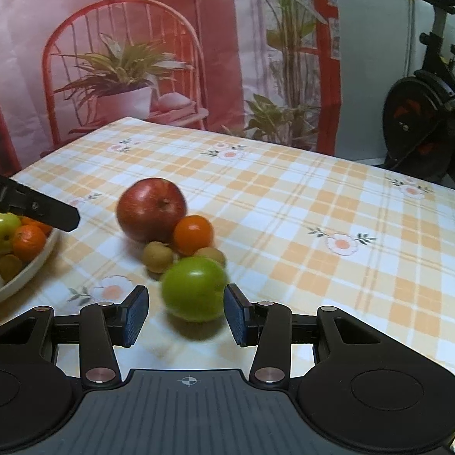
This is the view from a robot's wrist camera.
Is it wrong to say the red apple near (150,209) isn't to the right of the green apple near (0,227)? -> yes
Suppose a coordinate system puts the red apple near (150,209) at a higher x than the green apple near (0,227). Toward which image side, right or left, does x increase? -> right
